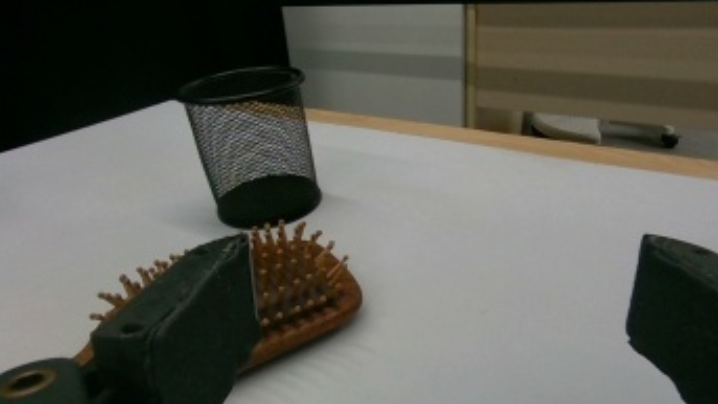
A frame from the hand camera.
Is more or less of the cup at (243, 103) found on the photo's left half than on its right half?
(a) less (b) more
b
To blur out the cup at (243, 103) for privacy, which half of the image can stay sharp, left or right?
(a) right (b) left
a
